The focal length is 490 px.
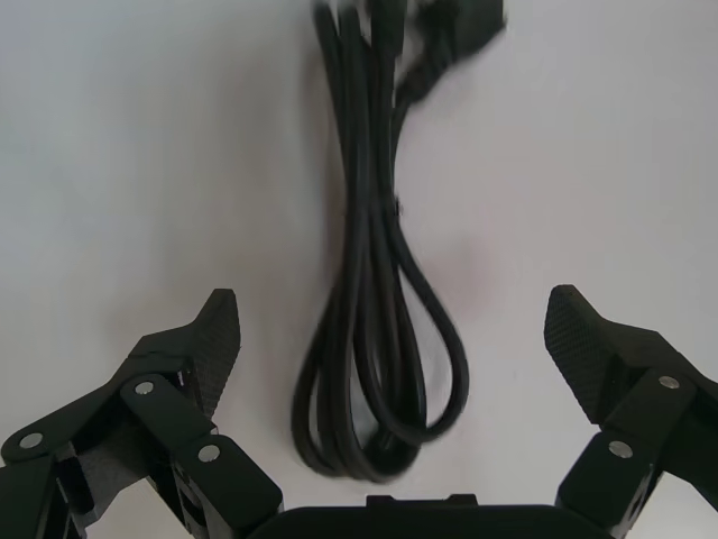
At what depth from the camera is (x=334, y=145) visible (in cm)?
19.1

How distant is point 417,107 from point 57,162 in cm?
13.2

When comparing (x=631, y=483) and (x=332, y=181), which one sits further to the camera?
(x=332, y=181)

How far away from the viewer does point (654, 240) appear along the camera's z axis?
0.851ft

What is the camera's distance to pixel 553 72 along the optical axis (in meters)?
0.230

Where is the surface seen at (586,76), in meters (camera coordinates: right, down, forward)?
(0.112, -0.095, 0.238)

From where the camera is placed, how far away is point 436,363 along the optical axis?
0.201 metres

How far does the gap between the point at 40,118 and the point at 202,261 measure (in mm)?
65

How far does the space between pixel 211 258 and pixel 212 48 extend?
0.243 ft

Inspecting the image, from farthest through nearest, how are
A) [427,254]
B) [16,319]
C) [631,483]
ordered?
[427,254]
[16,319]
[631,483]

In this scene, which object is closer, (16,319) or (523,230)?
(16,319)

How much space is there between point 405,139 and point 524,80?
0.071 m

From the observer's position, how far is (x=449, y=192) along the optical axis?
0.672 ft

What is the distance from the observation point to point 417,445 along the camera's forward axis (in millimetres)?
176

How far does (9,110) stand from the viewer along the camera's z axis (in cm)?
14.9

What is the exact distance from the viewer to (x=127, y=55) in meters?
0.162

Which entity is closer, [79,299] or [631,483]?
[631,483]

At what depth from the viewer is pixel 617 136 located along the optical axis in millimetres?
248

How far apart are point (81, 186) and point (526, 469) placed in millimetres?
212

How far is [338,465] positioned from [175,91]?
141mm

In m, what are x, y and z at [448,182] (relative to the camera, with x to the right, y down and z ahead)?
(0.037, -0.036, 0.205)

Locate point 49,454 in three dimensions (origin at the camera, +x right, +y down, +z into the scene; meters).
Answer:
(-0.052, 0.031, 0.082)

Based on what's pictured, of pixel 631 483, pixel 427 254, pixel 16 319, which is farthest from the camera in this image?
pixel 427 254
